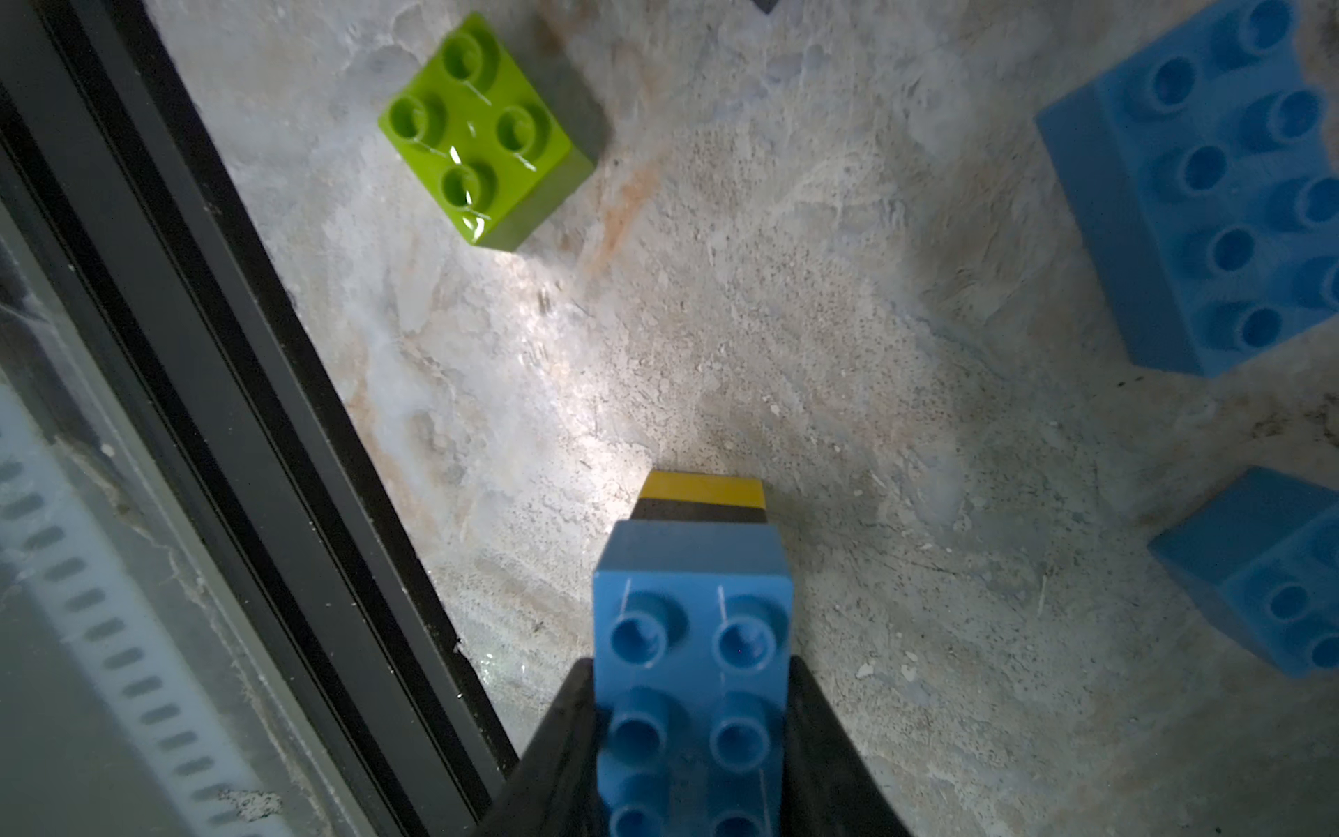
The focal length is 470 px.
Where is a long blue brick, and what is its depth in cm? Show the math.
Position in the image: (694, 591)
Edge pixels: (595, 678), (787, 678)
Size in pixels = 787 - 595 = 192 px
Physical size ~ 3.3 cm
Depth = focal length * physical size / size in pixels = 470 * 3.3 / 192 = 8.1 cm
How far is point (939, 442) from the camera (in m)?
0.12
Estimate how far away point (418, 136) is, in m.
0.10
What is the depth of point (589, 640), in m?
0.15
